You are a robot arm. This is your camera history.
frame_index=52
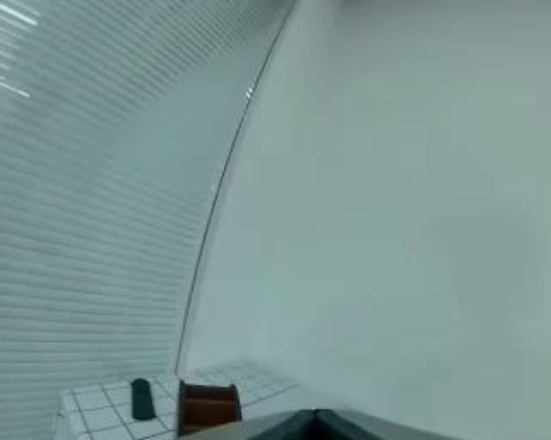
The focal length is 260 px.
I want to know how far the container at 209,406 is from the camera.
14.4 inches
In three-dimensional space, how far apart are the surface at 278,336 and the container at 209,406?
19.3 inches
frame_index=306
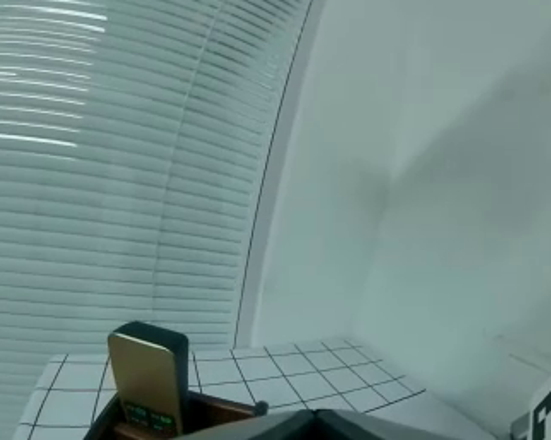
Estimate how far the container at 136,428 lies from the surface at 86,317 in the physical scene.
13.7 inches
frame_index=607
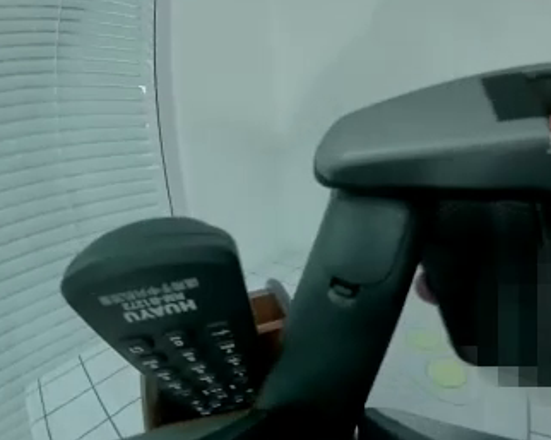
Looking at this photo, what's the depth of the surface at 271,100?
25.0 inches
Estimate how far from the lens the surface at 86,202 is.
15.3 inches
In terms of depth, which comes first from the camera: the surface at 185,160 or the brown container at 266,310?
The brown container at 266,310
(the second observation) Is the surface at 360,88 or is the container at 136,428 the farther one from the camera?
The surface at 360,88
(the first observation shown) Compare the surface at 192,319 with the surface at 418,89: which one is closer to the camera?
The surface at 192,319
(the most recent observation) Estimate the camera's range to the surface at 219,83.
20.7 inches
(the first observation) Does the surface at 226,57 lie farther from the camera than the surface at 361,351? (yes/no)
Yes
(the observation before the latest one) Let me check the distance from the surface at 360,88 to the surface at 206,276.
19.5 inches
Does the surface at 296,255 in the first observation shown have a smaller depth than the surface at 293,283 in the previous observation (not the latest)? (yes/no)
No
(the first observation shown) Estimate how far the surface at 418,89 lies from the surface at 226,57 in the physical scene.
24.9 inches
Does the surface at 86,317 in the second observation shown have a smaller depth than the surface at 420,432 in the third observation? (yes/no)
No
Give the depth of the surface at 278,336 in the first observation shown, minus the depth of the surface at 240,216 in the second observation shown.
13.6 inches
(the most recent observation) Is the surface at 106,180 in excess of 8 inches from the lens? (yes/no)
Yes
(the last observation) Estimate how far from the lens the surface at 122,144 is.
16.8 inches
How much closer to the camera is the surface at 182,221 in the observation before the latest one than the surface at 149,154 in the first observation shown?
7.5 inches
